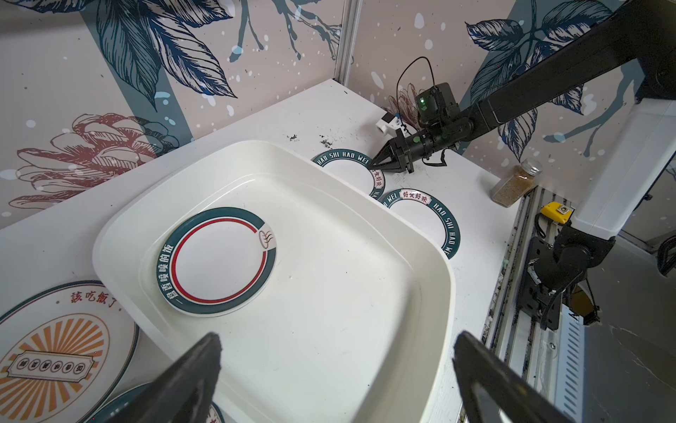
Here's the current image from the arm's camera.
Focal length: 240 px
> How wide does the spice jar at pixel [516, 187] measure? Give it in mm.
58 millimeters
